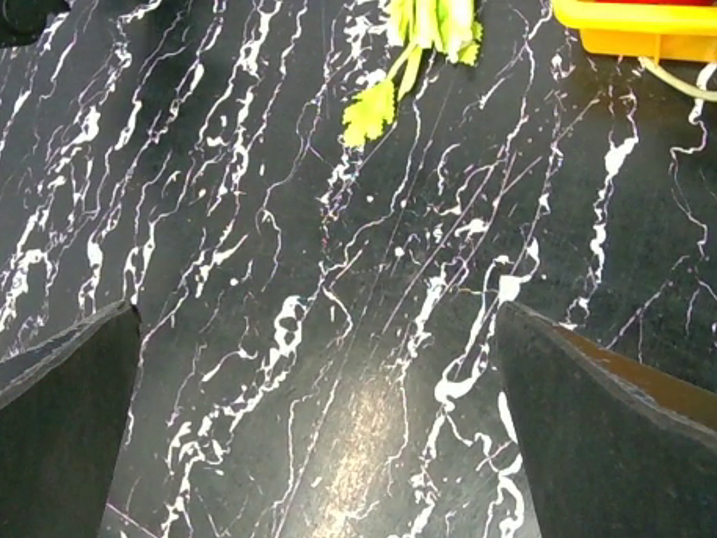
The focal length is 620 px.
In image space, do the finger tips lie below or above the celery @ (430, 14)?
below
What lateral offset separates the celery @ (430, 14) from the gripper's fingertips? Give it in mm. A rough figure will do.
right by 82
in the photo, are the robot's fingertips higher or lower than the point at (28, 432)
higher
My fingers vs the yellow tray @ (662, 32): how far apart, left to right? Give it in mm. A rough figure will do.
right by 196
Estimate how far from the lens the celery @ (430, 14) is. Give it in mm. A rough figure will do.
462
